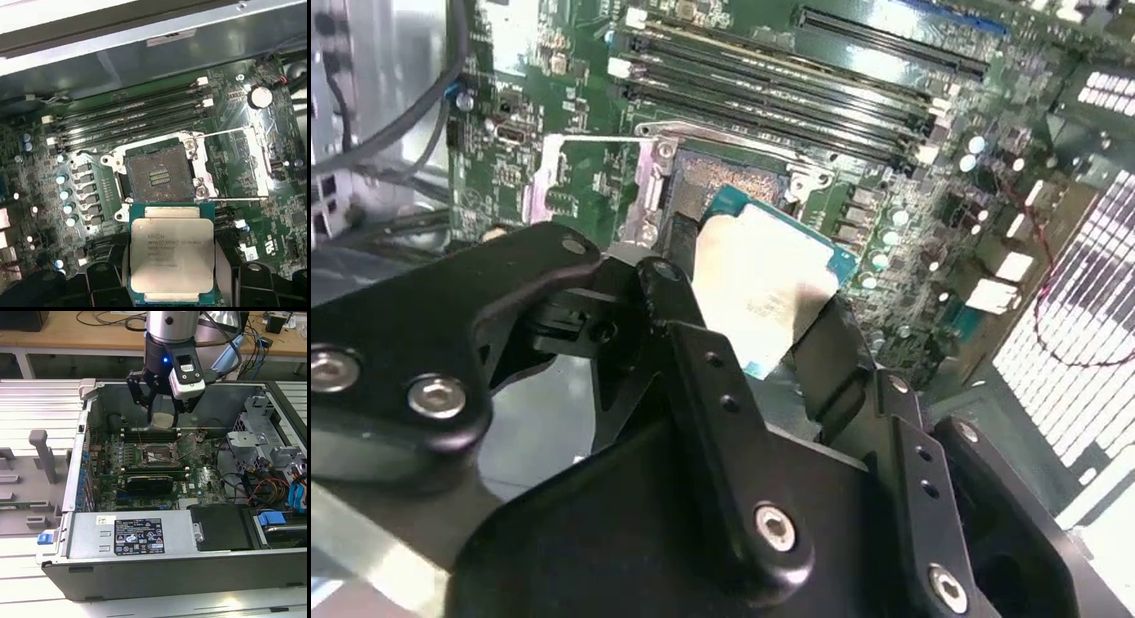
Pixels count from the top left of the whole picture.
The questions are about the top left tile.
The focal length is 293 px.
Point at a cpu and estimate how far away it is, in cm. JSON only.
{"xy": [172, 255], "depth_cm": 14.7}
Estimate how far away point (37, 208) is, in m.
0.28
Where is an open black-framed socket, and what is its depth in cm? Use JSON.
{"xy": [157, 174], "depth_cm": 28.2}
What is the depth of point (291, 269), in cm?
28.4
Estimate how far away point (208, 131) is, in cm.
28.6
